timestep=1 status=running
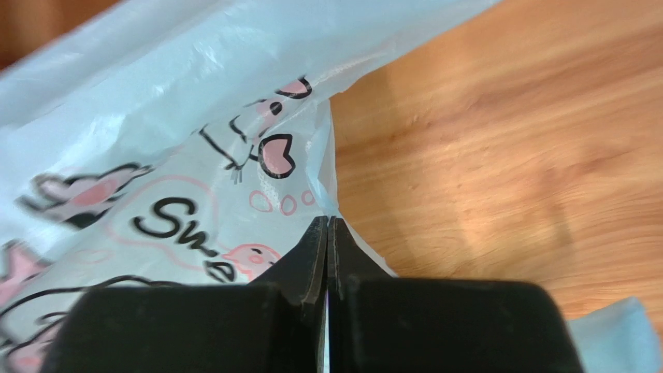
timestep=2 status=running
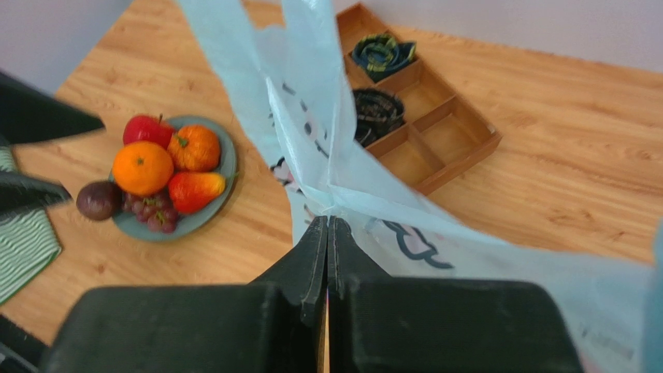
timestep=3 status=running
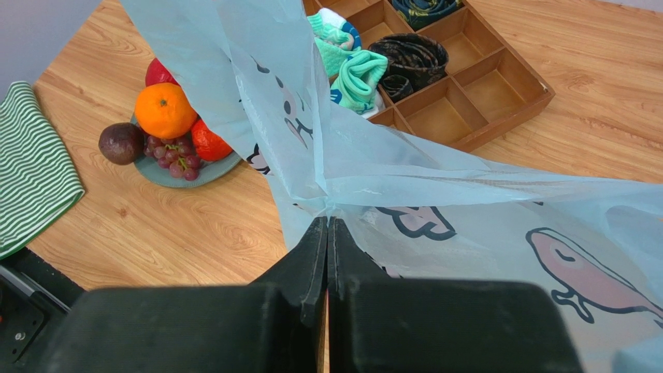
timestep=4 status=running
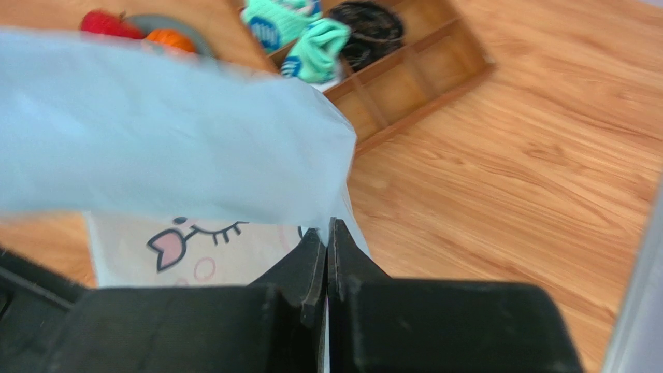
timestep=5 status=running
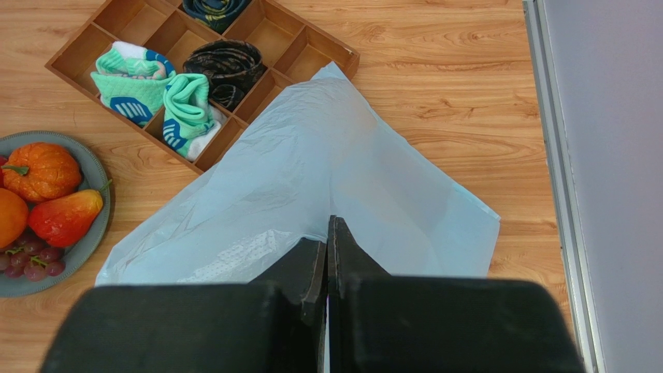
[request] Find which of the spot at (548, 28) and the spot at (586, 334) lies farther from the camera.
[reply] the spot at (548, 28)
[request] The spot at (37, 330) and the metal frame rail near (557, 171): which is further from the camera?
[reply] the metal frame rail near (557, 171)
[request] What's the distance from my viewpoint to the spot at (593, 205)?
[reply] 48.2 cm
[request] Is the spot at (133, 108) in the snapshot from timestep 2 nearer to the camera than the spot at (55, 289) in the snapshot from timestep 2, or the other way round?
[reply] the spot at (55, 289) in the snapshot from timestep 2
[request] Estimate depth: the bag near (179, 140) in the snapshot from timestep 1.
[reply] 21.4 cm
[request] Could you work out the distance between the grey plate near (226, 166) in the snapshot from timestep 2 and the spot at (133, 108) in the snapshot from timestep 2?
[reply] 26.6 cm
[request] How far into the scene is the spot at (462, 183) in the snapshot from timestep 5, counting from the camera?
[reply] 47.2 cm
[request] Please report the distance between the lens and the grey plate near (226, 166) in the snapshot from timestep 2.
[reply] 52.3 cm
